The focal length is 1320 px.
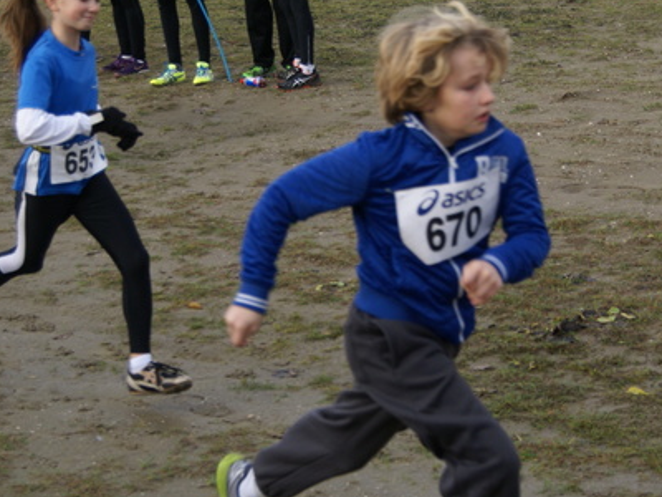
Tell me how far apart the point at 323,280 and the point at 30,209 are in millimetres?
2011

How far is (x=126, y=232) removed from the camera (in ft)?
18.9

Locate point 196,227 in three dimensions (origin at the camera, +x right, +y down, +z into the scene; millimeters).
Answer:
(-866, -133, 8460)

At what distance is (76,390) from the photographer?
19.7 feet

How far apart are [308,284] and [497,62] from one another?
3657 millimetres

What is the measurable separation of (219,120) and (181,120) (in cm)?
37

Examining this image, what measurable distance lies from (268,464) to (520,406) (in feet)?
5.65

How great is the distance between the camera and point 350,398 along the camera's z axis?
13.0 ft

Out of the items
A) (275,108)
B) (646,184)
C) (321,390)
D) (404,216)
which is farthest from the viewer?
(275,108)

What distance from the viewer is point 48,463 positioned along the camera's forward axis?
5240 mm

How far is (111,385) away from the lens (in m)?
6.06

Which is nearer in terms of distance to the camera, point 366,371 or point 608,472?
point 366,371

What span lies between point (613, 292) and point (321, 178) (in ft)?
11.3

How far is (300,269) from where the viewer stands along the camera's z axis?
753cm

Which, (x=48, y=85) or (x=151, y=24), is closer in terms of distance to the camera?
(x=48, y=85)

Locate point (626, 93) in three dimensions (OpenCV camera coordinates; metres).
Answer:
(2.49, -1.31, 11.04)

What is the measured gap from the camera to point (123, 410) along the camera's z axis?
576 cm

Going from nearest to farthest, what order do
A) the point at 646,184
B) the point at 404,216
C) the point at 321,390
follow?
the point at 404,216
the point at 321,390
the point at 646,184

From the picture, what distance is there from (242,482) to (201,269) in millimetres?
3522

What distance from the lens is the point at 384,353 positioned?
378 centimetres

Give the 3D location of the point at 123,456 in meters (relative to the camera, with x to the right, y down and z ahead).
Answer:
(-0.83, 0.83, 5.27)

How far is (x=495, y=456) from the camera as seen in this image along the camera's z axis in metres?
3.62

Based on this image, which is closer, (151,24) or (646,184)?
(646,184)
